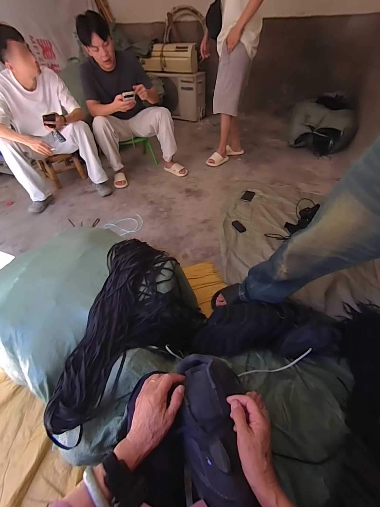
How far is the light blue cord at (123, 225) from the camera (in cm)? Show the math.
Edge pixels: (104, 228), (141, 216)
True size ≈ 26.8 cm
Size in pixels = sqrt((141 - 104)^2 + (228 - 216)^2) = 39 px
Focal length ≈ 230 px
Depth = focal length * true size / size in pixels = 230 * 26.8 / 39 = 158.1 cm
